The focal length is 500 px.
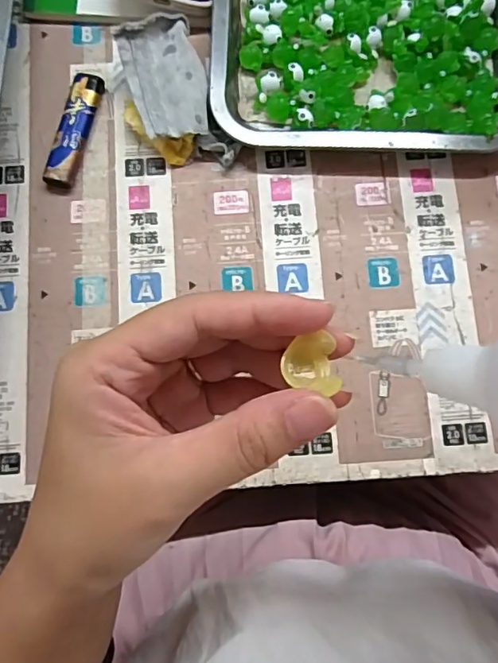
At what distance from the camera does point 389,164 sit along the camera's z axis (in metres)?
0.341

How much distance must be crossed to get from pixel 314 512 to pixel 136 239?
226 mm

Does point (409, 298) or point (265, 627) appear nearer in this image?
point (265, 627)

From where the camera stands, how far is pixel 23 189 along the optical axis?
336 millimetres

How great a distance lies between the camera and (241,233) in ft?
1.079

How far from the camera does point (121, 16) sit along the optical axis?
355 millimetres

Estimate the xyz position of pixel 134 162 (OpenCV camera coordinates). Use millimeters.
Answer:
(-78, -115, 338)

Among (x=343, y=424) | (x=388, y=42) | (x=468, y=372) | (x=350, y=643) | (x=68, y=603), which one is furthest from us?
(x=388, y=42)

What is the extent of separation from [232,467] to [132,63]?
28.7 cm

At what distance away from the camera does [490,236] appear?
13.03 inches

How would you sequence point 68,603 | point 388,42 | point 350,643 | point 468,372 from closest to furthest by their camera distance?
point 468,372 < point 68,603 < point 350,643 < point 388,42

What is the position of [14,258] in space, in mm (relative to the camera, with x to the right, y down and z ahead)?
(-154, -48, 326)

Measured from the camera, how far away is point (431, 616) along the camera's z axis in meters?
0.221

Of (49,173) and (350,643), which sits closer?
(350,643)

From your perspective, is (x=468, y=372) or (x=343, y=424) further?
(x=343, y=424)

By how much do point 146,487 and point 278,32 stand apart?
323 millimetres

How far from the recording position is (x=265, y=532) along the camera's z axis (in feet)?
1.098

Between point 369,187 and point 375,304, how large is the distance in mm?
82

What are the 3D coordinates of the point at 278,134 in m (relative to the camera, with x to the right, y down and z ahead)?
(0.019, -0.128, 0.322)

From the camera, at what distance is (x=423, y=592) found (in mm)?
242

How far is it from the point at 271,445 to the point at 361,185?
0.792ft

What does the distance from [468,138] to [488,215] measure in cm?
5.2

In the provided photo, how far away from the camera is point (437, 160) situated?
33.9 cm
